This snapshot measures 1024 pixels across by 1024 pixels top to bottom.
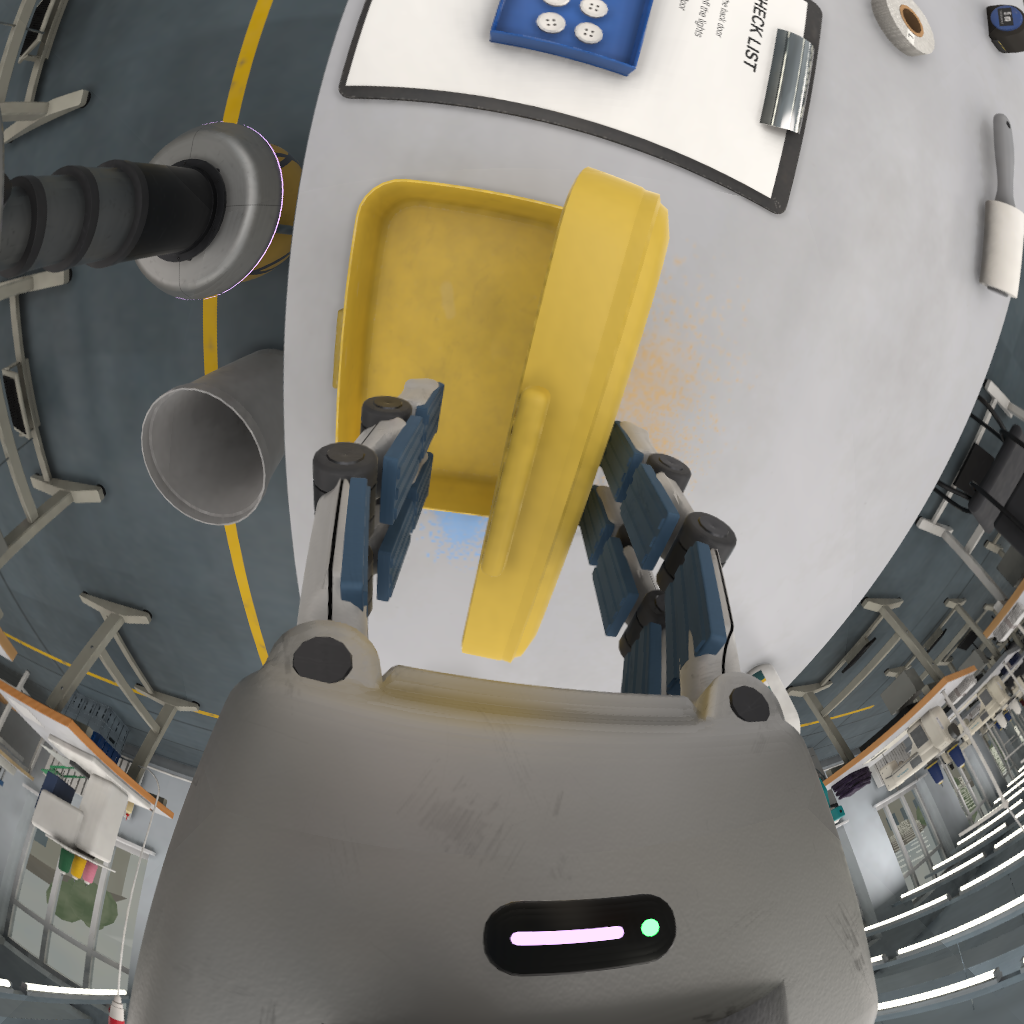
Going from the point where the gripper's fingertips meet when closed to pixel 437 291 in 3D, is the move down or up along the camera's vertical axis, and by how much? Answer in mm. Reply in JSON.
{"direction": "up", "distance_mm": 132}

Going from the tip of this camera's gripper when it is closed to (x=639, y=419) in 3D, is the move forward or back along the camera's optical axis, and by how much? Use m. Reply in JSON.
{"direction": "forward", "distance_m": 0.173}

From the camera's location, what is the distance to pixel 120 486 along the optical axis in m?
1.188

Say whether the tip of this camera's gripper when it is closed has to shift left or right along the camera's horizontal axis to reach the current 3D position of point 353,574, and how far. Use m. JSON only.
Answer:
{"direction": "left", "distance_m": 0.026}

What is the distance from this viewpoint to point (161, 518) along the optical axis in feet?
4.221

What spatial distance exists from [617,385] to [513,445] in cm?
3.6

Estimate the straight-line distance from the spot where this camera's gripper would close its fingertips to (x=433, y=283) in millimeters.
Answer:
179

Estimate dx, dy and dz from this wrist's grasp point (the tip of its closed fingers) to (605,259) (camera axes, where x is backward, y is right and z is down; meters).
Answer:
(0.048, 0.023, -0.057)

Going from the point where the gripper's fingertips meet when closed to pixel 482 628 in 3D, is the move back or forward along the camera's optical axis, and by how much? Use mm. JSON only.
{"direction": "forward", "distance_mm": 30}

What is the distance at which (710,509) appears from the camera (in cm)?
37.8

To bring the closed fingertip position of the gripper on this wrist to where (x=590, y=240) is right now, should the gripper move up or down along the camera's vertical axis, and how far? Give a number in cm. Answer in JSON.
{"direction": "up", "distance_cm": 6.1}

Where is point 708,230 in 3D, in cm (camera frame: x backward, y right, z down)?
(-24.0, 13.7, -19.6)

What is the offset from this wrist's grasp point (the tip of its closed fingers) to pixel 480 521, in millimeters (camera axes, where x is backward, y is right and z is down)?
(-216, -28, 18)

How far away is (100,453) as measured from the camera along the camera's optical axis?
1.102 meters

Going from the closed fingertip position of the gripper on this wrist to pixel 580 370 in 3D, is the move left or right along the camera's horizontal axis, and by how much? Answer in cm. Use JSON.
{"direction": "right", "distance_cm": 1.8}

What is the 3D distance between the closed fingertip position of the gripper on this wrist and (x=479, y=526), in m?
0.222

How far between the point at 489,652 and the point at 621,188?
0.597ft

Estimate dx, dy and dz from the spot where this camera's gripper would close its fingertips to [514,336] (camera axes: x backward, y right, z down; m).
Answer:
(-0.128, 0.000, -0.107)

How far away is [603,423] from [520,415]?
0.026 metres

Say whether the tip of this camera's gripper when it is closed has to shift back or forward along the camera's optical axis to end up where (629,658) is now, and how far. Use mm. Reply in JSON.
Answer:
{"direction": "back", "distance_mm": 32}
